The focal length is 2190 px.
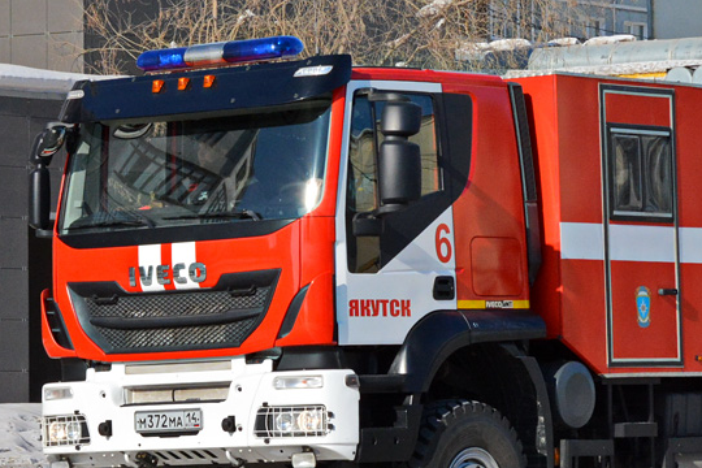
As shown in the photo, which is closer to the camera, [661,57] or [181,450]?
[181,450]

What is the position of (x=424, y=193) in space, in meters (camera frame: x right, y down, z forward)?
(0.43, -0.24, 12.90)

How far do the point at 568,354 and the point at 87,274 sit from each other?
9.88 feet

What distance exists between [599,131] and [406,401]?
93.2 inches

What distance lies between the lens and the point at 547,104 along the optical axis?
13.6m

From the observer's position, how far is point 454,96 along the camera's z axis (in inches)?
520

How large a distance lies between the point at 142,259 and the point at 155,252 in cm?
11

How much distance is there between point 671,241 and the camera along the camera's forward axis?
1428cm

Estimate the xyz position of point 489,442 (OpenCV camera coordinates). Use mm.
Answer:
(821, 1236, 13029)

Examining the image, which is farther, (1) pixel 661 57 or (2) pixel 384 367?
(1) pixel 661 57

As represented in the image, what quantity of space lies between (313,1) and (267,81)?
19.2 m

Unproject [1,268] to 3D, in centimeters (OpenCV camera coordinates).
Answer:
(-414, 40, 2643)

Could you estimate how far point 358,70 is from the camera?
12761mm

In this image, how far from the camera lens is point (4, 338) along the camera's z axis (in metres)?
26.4

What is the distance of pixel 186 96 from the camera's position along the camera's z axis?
1308cm

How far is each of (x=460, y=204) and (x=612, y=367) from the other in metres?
1.59

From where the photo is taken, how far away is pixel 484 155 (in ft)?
43.4

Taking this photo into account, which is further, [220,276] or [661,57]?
[661,57]

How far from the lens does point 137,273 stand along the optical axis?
1297 centimetres

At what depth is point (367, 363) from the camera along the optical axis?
12.7 meters

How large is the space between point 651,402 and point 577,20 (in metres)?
21.9
